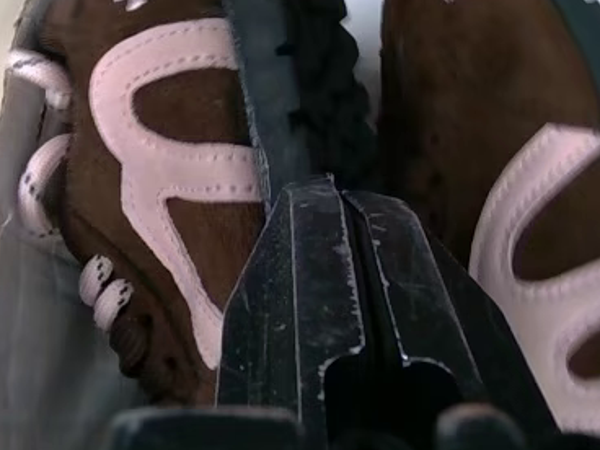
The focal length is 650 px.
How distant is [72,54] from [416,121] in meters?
0.080

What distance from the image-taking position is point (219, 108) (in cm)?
12.2

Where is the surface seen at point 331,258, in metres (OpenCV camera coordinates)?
(0.004, 0.004, 0.073)

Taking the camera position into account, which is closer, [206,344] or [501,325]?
[501,325]

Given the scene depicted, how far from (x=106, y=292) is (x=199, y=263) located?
23mm

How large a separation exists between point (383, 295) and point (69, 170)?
8.5 centimetres

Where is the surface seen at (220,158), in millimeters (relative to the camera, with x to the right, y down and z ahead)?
(-15, -13, 121)

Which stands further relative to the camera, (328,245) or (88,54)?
(88,54)

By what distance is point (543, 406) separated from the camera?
0.205 feet

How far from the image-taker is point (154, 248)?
126mm

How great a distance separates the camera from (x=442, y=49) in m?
0.152

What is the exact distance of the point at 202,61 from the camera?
12.4 centimetres

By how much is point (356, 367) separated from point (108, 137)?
0.083 metres

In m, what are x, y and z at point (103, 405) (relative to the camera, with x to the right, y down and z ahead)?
(-0.042, 0.039, 0.141)

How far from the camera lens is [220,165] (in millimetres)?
121

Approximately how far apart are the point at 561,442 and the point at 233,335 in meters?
0.033

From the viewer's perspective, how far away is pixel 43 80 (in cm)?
12.8

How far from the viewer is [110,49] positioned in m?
0.126

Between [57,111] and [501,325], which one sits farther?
[57,111]

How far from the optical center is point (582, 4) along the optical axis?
5.38 inches

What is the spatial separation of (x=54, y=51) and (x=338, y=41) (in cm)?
6.0
